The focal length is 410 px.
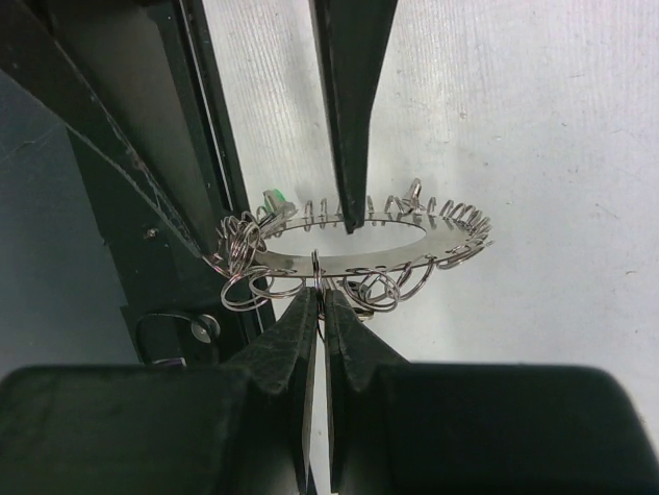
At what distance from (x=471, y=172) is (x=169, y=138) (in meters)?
0.278

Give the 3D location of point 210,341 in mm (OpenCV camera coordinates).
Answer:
(-116, 92, 401)

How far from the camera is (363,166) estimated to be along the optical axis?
0.352 ft

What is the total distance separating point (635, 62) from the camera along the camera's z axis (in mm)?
300

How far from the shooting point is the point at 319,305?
136 mm

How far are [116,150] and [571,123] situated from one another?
0.334 m

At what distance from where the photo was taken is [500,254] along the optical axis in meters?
0.351

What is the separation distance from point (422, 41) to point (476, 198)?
132mm

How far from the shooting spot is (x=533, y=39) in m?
0.305

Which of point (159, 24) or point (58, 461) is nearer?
point (58, 461)

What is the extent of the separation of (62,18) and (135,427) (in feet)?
0.257

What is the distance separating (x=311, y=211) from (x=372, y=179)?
5.9cm

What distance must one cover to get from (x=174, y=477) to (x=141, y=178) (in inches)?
3.43

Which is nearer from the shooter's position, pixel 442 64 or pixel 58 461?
pixel 58 461

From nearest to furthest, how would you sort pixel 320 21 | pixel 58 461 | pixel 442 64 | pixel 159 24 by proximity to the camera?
pixel 58 461
pixel 320 21
pixel 442 64
pixel 159 24

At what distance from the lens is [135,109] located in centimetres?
9.5

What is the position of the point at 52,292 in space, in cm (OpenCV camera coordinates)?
(-29.3, 4.7, 42.9)

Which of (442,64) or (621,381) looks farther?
(621,381)

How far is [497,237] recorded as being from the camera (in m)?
0.347

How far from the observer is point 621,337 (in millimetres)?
354

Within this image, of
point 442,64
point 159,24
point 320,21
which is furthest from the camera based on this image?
point 159,24

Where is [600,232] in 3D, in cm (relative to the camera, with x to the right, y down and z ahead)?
(22.3, -1.2, 33.4)

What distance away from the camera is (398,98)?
330 mm
